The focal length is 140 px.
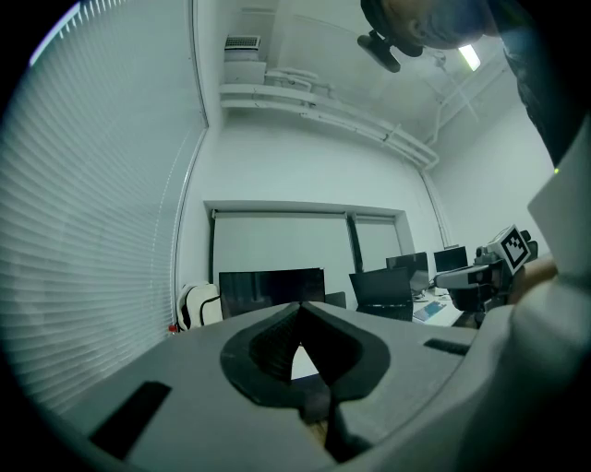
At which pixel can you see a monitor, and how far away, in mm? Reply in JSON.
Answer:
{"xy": [271, 288], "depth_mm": 770}

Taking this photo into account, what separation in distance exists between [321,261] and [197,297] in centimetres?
99.9

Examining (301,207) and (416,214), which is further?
(416,214)

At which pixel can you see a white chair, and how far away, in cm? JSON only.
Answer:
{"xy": [199, 305], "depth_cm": 52.8}

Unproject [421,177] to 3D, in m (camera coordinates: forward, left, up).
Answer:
(2.046, -2.410, 1.108)

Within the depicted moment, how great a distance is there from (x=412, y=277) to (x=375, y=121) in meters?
1.848

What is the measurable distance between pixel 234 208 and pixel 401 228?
200.4 cm

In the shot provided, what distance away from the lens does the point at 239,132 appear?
130.9 cm

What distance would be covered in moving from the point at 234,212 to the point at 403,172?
2.532 metres

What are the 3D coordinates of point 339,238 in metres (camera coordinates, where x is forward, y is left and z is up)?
(1.363, -0.428, -0.037)

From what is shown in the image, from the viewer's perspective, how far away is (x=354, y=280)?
0.860m

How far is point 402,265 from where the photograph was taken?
102.5 cm

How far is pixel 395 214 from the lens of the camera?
1.631 metres

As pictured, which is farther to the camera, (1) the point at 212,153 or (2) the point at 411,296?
(1) the point at 212,153

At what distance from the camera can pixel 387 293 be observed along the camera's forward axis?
0.708 metres

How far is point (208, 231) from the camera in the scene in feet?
3.697

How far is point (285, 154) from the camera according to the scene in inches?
52.59

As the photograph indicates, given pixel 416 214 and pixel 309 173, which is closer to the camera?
pixel 309 173

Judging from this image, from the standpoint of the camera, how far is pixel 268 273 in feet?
2.572
